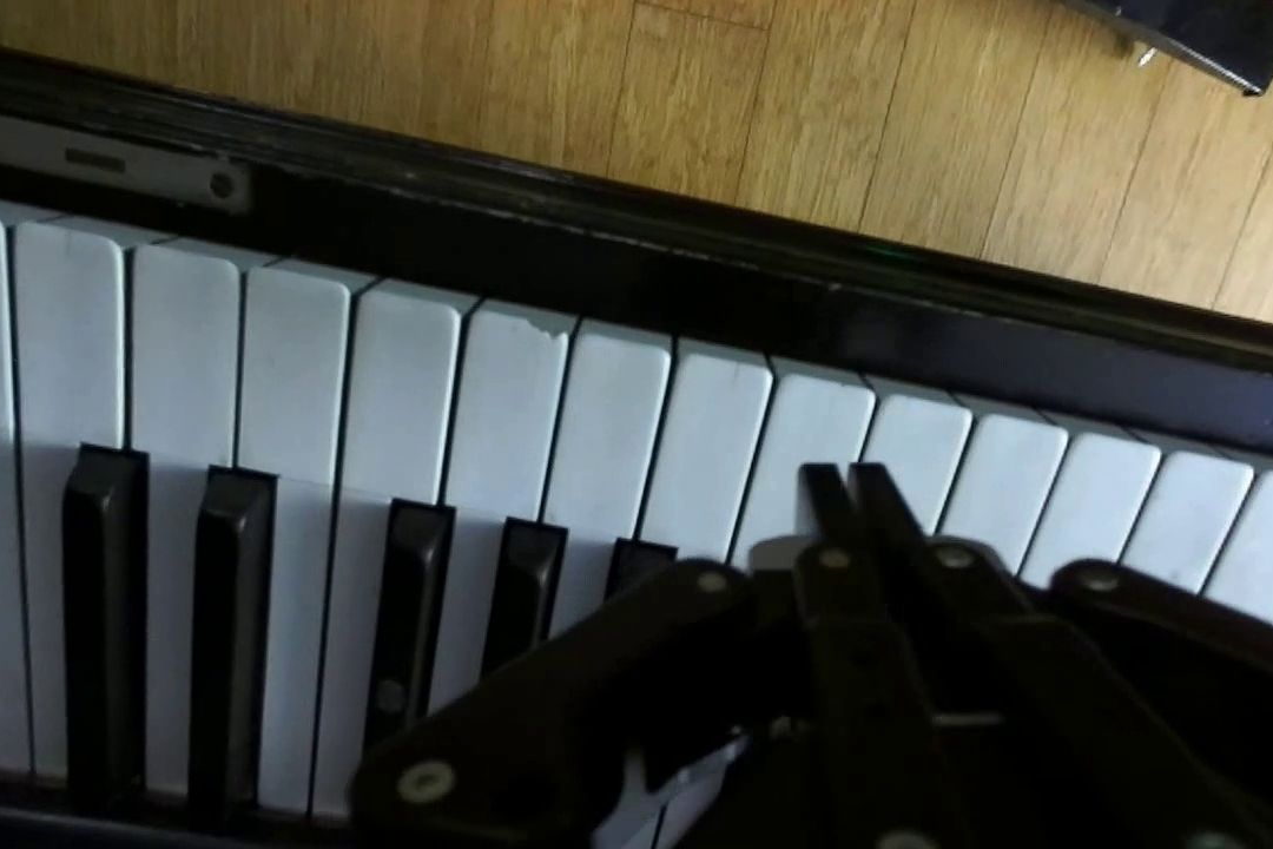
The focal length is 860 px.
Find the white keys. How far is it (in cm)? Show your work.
Location: (514, 390)
Endpoints: (445, 502), (534, 519)
Size in the image = √((534 - 445)² + (519 - 502)²) = 91 px
Real size ≈ 2.1 cm
Distance from the camera = focal length · real size / size in the image = 860 · 2.1 / 91 = 19.8 cm
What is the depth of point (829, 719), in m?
0.086
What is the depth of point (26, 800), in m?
0.221
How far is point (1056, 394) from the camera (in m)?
0.217
